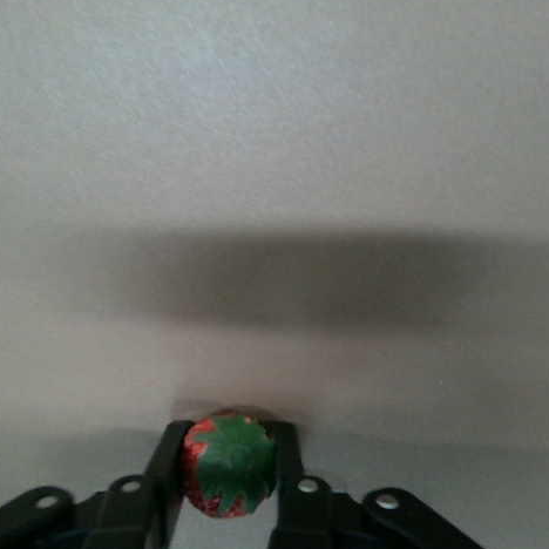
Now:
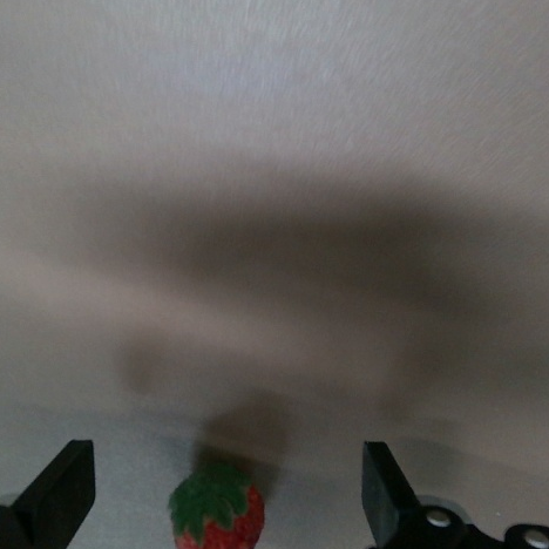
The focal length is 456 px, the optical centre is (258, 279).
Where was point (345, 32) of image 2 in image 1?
out of view
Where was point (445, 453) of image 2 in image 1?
[363, 325]
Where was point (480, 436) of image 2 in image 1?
[394, 296]
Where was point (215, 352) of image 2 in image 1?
[91, 264]
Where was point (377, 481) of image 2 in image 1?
on the gripper
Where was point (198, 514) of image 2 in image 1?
moved
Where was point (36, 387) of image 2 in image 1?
out of view
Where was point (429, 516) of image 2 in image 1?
on the gripper
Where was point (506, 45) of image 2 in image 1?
out of view
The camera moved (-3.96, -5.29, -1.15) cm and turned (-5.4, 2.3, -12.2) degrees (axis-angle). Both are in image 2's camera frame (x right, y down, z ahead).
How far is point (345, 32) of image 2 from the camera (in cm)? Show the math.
Same point in image 1: out of view, so can't triangulate
Depth: about 11.6 cm
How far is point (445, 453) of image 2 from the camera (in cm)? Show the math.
Same point in image 1: (363, 325)
Lens distortion: small
Without the rotation = (363, 325) rotated by (5.4, -2.3, 12.2) degrees = (336, 301)
Disparity in y = 301 - 453 = -152 px
Pixels from centre = 301 - 279 = 22 px
Depth = (focal length * move down - pixels from centre * move ahead) / disparity = (456 * (-5.29) - 22 * (-1.15)) / (-152) = (-2412.24 - (-25.3)) / (-152) = -2386.94 / (-152) = 15.7 cm
